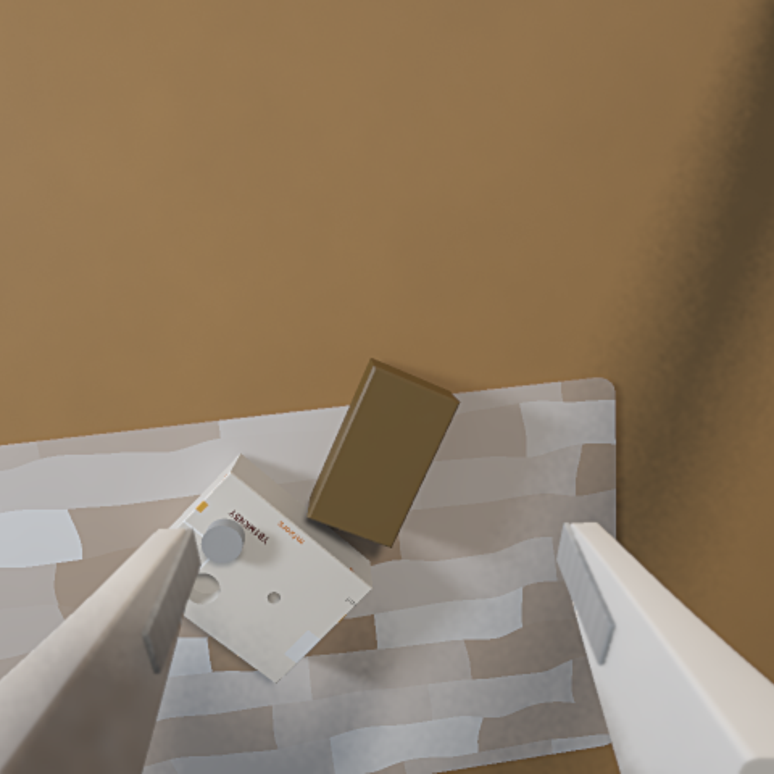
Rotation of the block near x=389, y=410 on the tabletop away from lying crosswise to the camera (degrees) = 66
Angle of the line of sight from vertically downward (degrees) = 13
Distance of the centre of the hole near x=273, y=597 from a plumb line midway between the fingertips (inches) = 4
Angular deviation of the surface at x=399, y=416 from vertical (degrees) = 90
